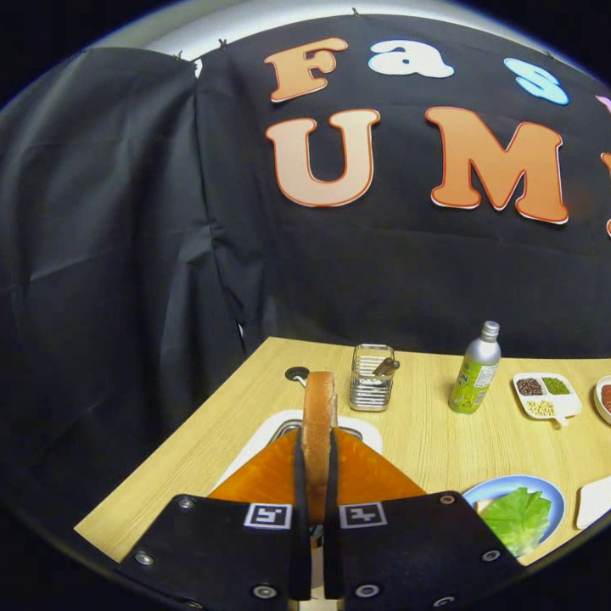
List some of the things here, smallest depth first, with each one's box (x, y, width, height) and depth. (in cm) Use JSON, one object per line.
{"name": "white divided tray", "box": [212, 410, 171, 80], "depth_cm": 24.7}
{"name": "green bottle", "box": [450, 321, 51, 93], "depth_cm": 38.5}
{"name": "orange letter", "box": [266, 109, 114, 98], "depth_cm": 67.7}

